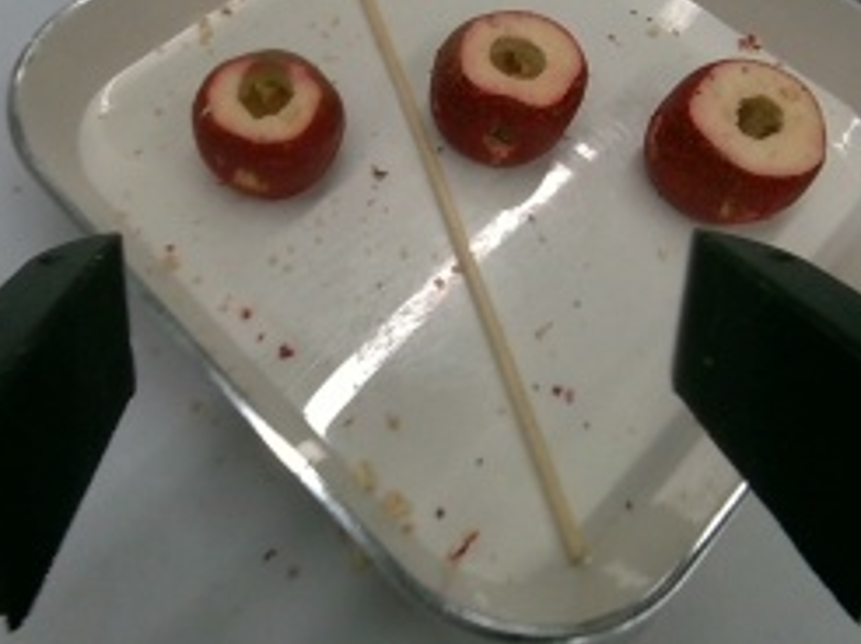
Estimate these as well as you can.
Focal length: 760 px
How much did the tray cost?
Can't tell from the photo
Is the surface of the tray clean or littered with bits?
Littered with small bits
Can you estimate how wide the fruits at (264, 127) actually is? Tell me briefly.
Just about 2.8 cm.
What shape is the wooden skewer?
Long, thin and straight
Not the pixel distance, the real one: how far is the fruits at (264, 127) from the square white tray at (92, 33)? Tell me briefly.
About 4.8 cm.
